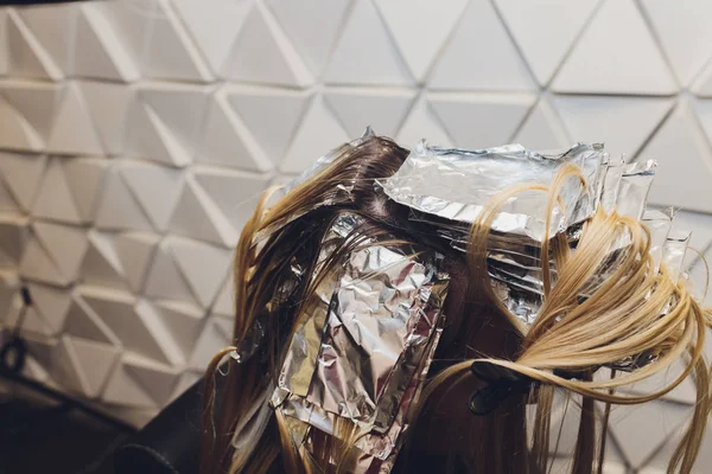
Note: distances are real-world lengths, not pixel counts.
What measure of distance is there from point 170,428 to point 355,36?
2.26 feet

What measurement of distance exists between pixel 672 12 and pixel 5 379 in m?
1.74

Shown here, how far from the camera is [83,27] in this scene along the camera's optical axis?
1058mm

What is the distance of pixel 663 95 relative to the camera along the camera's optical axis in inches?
28.6

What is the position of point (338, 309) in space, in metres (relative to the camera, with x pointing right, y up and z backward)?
(-0.02, -0.07, -0.49)

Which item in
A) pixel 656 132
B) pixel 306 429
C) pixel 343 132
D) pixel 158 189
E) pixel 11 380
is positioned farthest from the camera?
pixel 11 380

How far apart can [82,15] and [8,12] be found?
8.4 inches

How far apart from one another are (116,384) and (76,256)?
1.10 feet

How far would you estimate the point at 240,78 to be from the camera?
97 cm

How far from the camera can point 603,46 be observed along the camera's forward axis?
0.74 meters

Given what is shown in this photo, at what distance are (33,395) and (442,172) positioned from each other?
4.62 ft

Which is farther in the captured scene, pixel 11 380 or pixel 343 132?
pixel 11 380

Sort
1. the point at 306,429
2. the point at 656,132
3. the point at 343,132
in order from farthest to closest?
the point at 343,132
the point at 656,132
the point at 306,429

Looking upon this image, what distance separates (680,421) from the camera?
0.79 metres

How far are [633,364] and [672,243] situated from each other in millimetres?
143

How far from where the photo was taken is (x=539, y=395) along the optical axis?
20.0 inches

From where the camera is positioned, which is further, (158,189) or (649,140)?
(158,189)

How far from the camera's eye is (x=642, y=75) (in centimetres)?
73

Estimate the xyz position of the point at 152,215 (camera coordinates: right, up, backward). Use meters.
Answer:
(-0.45, 0.05, -1.12)

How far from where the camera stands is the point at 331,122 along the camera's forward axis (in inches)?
36.6

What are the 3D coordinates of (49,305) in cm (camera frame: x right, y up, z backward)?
(-79, -18, -131)

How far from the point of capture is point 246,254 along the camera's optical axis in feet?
1.88

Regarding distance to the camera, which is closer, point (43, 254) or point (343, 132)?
point (343, 132)
